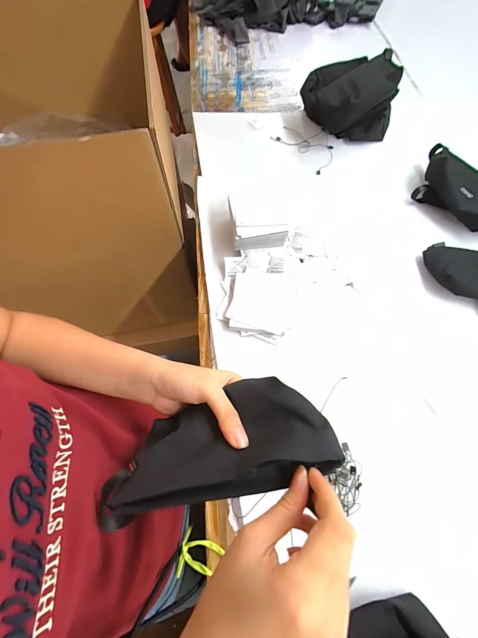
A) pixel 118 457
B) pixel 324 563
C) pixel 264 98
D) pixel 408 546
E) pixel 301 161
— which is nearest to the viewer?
pixel 324 563

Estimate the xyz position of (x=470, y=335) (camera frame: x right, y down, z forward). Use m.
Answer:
(0.388, 0.027, 0.458)

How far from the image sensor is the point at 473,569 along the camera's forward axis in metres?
0.326

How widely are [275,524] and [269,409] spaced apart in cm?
7.7

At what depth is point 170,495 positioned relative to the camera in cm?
21.4

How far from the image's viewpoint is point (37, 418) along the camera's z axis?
214 millimetres

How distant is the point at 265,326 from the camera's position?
1.421ft

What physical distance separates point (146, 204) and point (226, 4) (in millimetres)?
1144

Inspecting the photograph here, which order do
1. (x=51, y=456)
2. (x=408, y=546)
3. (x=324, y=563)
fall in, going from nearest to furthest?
1. (x=324, y=563)
2. (x=51, y=456)
3. (x=408, y=546)

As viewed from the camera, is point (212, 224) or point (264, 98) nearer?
point (212, 224)

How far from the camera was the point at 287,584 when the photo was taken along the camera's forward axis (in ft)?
0.475

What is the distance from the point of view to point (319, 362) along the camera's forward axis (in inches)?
16.74

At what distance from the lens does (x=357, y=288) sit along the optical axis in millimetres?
482

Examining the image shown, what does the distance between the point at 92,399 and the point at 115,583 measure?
6.60 inches

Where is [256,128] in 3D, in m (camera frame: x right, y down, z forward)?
(0.044, -0.490, 0.703)

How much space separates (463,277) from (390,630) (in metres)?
0.472

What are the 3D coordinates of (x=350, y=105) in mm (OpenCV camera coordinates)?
(232, -446, 571)

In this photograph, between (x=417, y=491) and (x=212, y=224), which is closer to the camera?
(x=417, y=491)

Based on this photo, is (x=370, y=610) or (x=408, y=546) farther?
(x=408, y=546)

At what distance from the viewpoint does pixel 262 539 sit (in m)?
0.177

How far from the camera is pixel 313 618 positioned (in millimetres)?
136

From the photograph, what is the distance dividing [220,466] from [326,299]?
0.337 meters

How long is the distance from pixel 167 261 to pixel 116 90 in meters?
0.719
